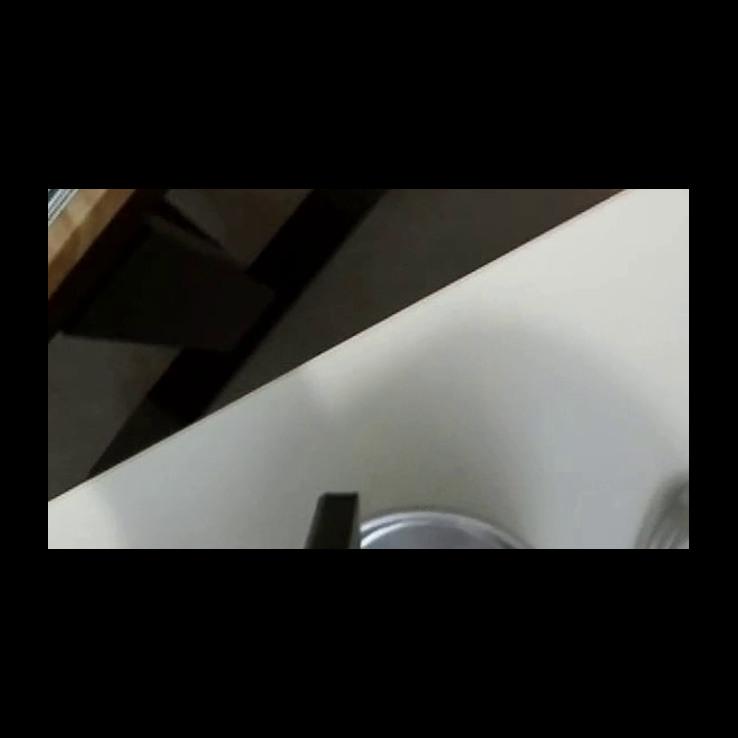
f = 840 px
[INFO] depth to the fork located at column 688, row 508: 17 inches
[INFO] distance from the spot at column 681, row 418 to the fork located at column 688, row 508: 2 inches
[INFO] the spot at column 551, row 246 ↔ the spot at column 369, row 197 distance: 27 inches
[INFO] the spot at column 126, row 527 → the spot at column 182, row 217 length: 29 inches
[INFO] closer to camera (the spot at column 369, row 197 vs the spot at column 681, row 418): the spot at column 681, row 418
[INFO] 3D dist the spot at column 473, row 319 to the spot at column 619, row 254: 3 inches
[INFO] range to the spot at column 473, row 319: 18 inches
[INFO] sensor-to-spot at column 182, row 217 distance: 46 inches
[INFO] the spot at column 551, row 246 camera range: 18 inches
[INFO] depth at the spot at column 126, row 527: 19 inches
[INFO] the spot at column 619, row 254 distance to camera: 18 inches
